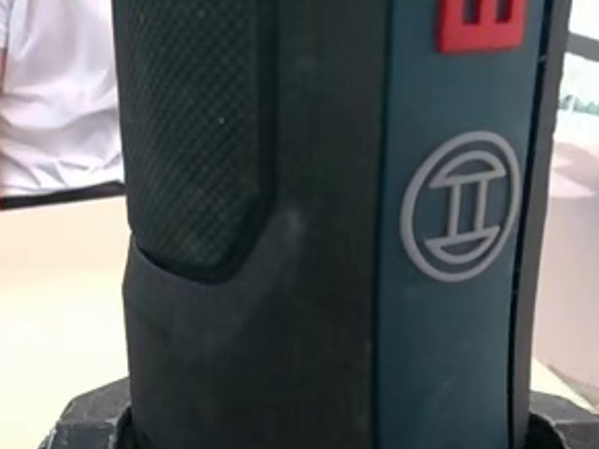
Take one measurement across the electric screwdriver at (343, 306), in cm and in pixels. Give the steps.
Real size ≈ 3.4 cm
Endpoints: (126, 306), (532, 306)
Apparent size = 532 - 126 = 406 px
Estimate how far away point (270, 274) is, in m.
0.060
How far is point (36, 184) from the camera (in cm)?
119.9
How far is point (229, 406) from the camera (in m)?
0.065
